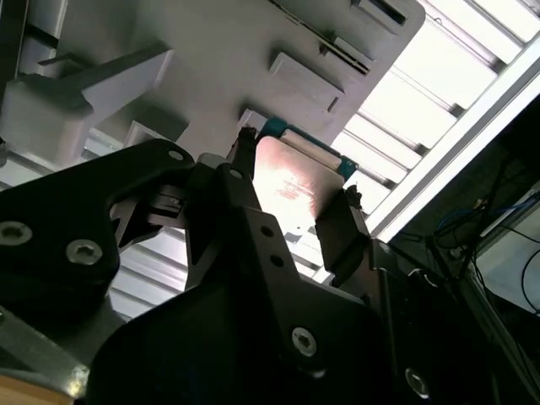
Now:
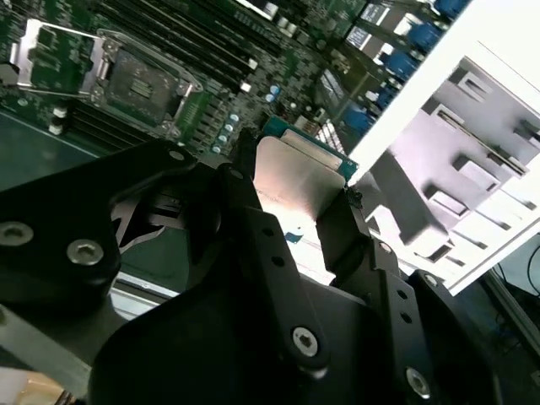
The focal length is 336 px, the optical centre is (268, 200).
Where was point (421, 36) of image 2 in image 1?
out of view
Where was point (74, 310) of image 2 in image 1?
on the gripper
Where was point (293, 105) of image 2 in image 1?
out of view
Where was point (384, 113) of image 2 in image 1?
out of view
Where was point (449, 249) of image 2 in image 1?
hidden
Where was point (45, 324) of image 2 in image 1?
on the gripper
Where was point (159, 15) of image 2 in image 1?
out of view
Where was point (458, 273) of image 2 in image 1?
hidden
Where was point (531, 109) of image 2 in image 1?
out of view
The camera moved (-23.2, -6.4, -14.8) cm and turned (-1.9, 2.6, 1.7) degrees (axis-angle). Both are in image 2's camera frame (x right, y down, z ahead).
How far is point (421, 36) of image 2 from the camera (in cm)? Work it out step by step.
Match in image 1: out of view, so can't triangulate
Depth by eye ≈ 19.6 cm
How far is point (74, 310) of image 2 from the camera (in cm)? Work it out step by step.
Match in image 1: it moves with the camera, so can't triangulate
Depth by eye ≈ 6.1 cm
